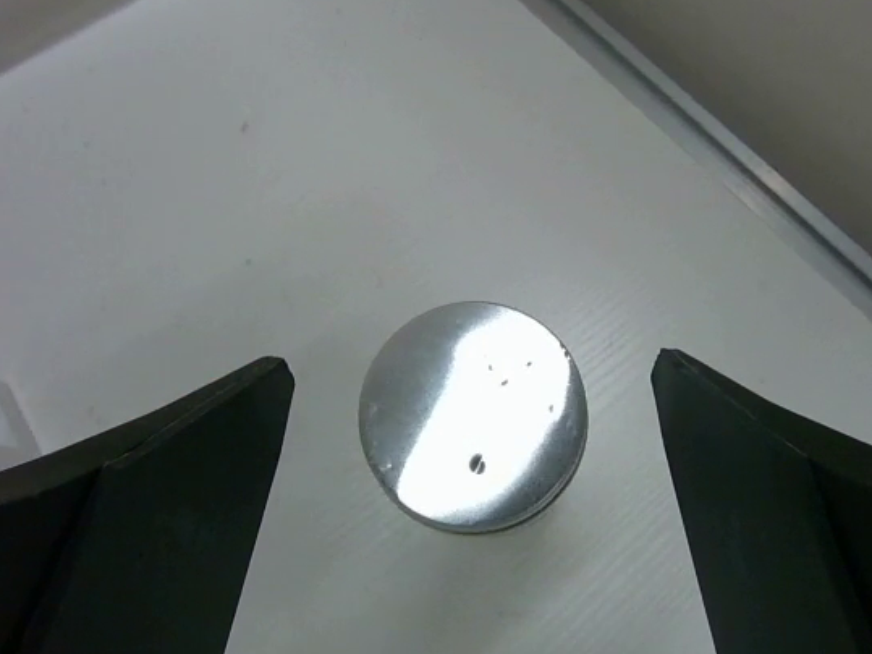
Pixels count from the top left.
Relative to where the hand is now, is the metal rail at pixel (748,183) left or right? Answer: Right.
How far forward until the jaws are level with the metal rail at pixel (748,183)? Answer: Roughly 194 mm.
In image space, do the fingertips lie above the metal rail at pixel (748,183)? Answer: No.
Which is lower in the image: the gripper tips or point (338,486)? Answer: Point (338,486).
